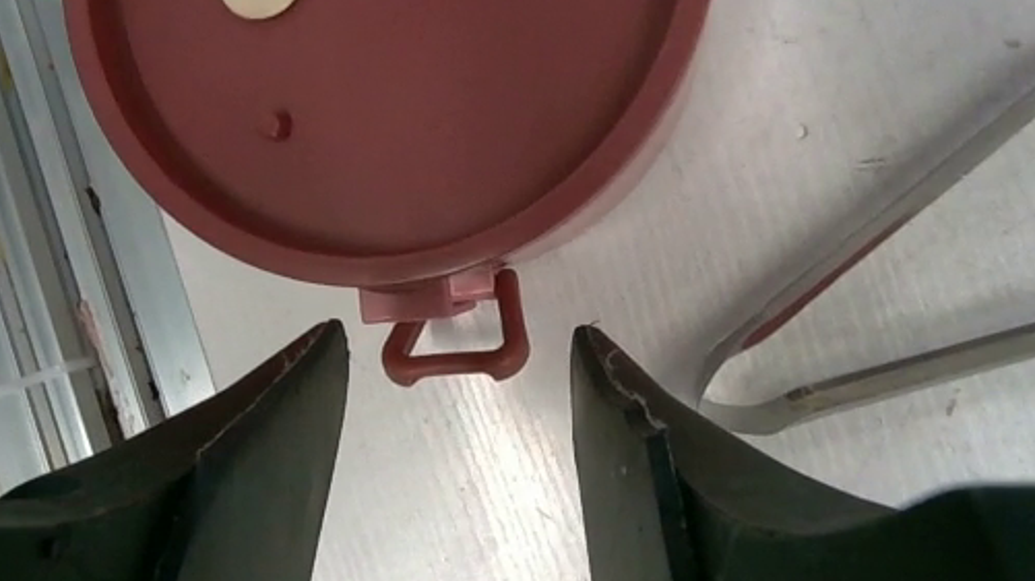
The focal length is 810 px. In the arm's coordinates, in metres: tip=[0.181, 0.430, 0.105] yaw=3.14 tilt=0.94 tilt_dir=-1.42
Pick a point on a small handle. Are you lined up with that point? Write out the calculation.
Small handle: at (505, 360)
Spot straight below the gripper: (513, 328)
Gap right in the picture ~ -0.002 m
Gap up in the picture ~ -0.008 m
Picture right, in the arm's axes = (cos(yaw), sin(yaw)) = (cos(3.14), sin(3.14)) = (-1.000, 0.002)
Picture up, in the arm's axes = (-sin(yaw), cos(yaw)) = (-0.002, -1.000)
Move = gap right * picture right + gap up * picture up = -0.002 * (-1.000, 0.002) + (-0.008) * (-0.002, -1.000) = (0.002, 0.008) m
New position = tip + move = (0.181, 0.430) + (0.002, 0.008) = (0.183, 0.438) m
Distance to move = sqrt(0.002**2 + 0.008**2) = 0.008 m
Lined up (within 0.02 m)? 0.008 < 0.02, so yes
